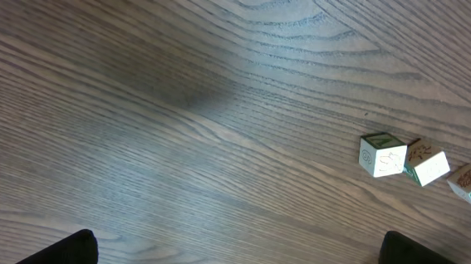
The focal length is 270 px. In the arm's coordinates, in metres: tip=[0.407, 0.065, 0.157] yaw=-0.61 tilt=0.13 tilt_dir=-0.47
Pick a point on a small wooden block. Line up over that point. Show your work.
Small wooden block: at (426, 161)
Going straight down, the gripper lands at: (211, 110)
Offset right in the picture ≈ 0.204 m
Offset up in the picture ≈ -0.045 m
Picture right, in the arm's axes = (cos(yaw), sin(yaw)) = (cos(-0.61), sin(-0.61)) = (0.820, -0.573)
Picture up, in the arm's axes = (-sin(yaw), cos(yaw)) = (0.573, 0.820)
Move = offset right · picture right + offset up · picture up = 0.204 · (0.820, -0.573) + (-0.045) · (0.573, 0.820) = (0.141, -0.154) m
New position = tip + move = (0.407, 0.065) + (0.141, -0.154) = (0.548, -0.089) m
Length of the move = √(0.141² + (-0.154)²) = 0.209 m
Lined up to begin with (within 0.02 m)? 0.209 ≥ 0.02, so no
